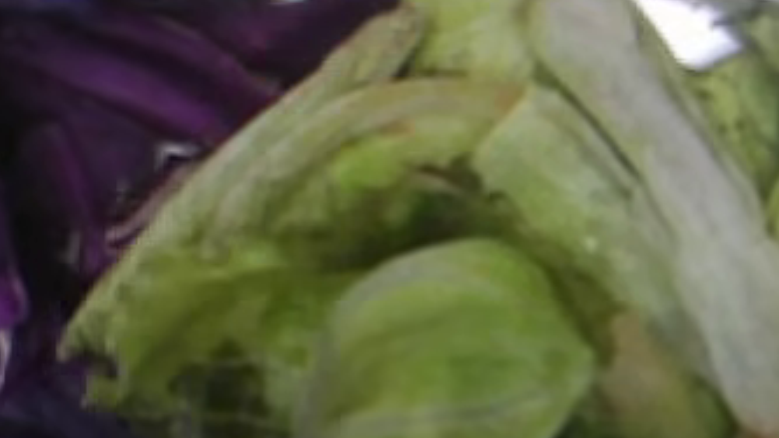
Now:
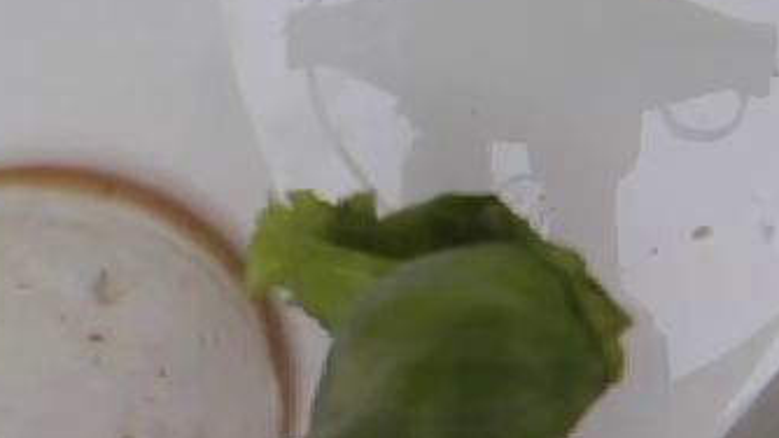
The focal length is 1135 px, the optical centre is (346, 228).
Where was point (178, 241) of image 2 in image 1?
out of view
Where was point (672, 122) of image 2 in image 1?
out of view
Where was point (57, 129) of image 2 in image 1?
out of view
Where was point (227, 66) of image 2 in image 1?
out of view
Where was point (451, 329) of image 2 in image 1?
moved
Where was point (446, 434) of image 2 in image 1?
moved
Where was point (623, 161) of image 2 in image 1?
out of view
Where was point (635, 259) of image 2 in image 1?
out of view
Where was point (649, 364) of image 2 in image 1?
out of view
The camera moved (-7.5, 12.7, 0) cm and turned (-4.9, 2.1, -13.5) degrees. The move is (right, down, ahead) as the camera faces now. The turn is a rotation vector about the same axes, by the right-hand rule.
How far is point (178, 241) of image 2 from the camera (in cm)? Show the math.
In image 1: out of view, so can't triangulate
Depth ≈ 21.1 cm
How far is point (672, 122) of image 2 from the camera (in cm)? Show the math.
In image 1: out of view, so can't triangulate
Depth ≈ 20.3 cm
